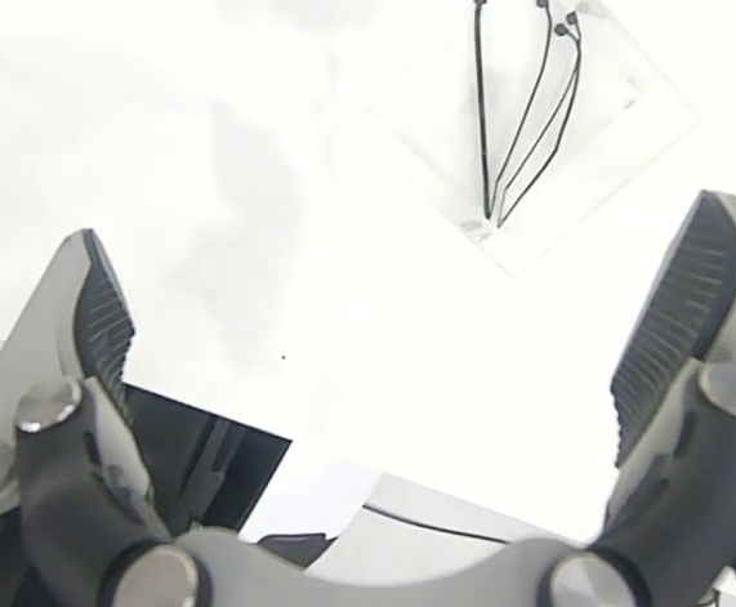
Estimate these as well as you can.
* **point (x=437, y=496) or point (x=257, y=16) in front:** point (x=257, y=16)
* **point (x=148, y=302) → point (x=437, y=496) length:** 1128 mm
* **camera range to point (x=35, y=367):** 94 mm
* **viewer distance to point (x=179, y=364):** 312 mm
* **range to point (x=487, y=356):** 305 mm
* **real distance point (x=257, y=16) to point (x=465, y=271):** 149 mm
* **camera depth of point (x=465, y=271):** 278 mm
